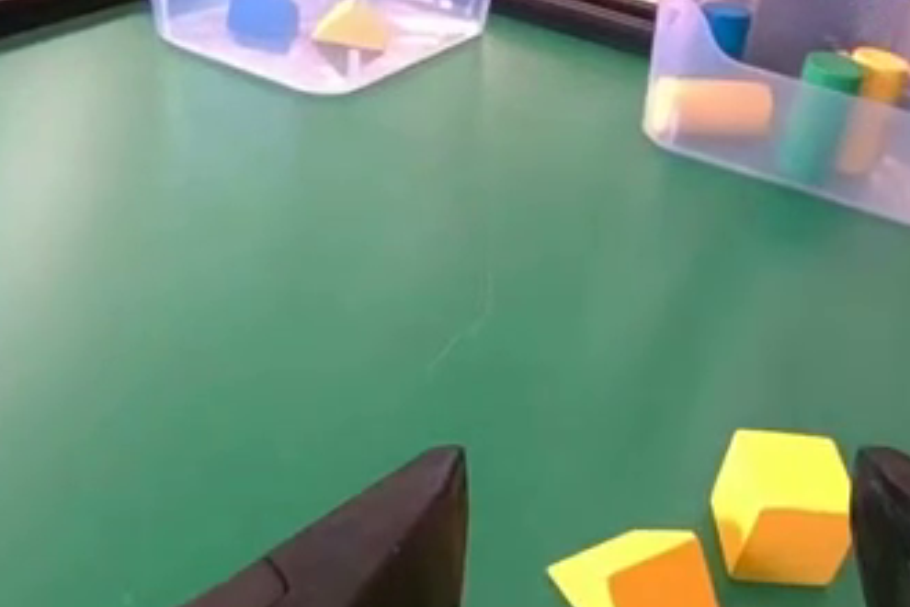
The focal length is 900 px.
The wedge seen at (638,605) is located 12 centimeters from the end effector's fingertips.
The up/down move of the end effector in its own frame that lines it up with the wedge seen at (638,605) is 8 centimeters down.
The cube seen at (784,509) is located 13 centimeters from the end effector's fingertips.
